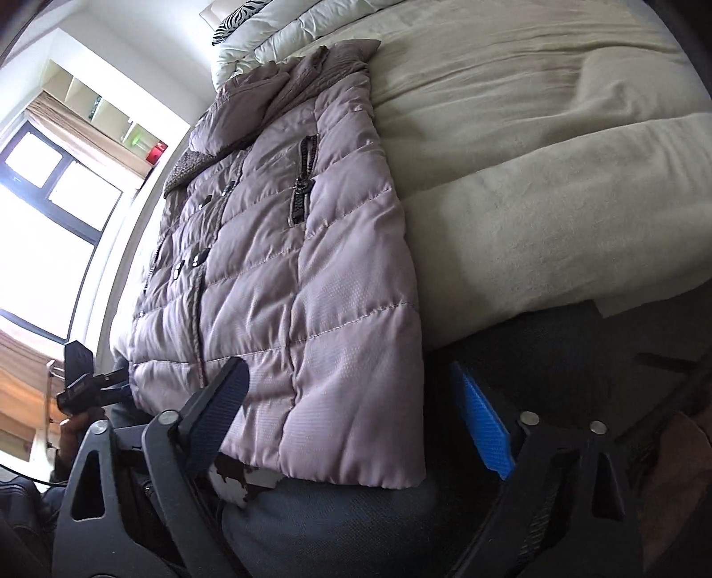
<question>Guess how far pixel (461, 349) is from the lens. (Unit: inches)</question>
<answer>5.8 in.</answer>
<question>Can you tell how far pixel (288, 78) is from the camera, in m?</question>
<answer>0.371 m.</answer>
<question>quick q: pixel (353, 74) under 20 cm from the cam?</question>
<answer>No.</answer>
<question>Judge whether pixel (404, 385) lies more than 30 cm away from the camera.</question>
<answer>No.</answer>
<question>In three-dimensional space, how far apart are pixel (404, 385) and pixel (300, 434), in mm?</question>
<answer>65 mm.</answer>
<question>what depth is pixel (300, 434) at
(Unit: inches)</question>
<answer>5.4 in.</answer>
